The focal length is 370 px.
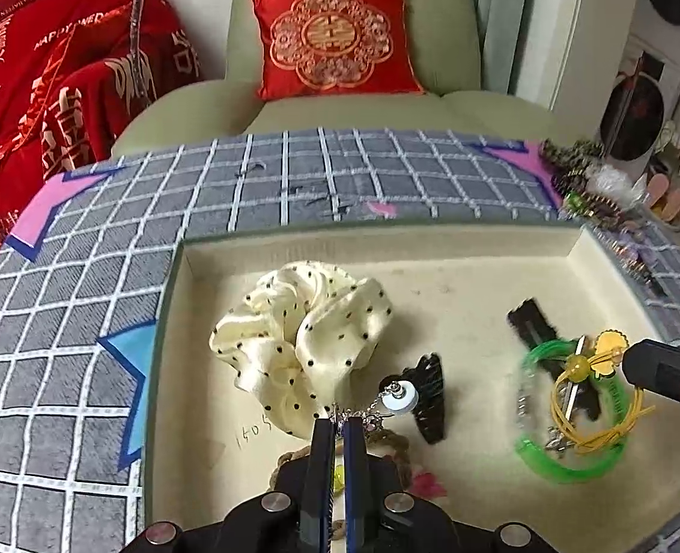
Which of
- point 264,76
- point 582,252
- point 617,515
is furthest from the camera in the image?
point 264,76

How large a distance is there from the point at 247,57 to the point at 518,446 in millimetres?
1112

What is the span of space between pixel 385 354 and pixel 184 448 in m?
0.110

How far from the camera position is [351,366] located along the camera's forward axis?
0.145 meters

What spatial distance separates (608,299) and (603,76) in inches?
46.88

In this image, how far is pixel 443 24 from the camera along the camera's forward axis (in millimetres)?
916

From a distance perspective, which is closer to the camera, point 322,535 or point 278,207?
point 322,535

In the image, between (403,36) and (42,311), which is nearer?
(42,311)

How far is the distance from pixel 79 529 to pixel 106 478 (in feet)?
0.104

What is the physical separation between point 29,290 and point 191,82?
1.299 meters

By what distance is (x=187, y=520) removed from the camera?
0.119 meters

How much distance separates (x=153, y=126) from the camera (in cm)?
58.3

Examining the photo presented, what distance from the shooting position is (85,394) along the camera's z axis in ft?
0.541

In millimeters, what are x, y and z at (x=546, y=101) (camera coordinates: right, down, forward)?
(660, -596, 979)

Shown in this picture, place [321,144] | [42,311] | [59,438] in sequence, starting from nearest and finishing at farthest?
1. [59,438]
2. [42,311]
3. [321,144]

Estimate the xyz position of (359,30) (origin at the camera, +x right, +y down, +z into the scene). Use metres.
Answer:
(0.049, -0.647, 0.811)

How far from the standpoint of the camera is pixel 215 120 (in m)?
0.631

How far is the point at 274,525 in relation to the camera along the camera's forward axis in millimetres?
63

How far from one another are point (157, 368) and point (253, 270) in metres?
0.094

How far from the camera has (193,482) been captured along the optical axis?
0.438 ft

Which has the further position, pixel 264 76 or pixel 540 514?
pixel 264 76

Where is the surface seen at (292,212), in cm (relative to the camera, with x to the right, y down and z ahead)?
(-3.6, -5.0, 28.2)

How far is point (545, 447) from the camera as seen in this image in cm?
15.2
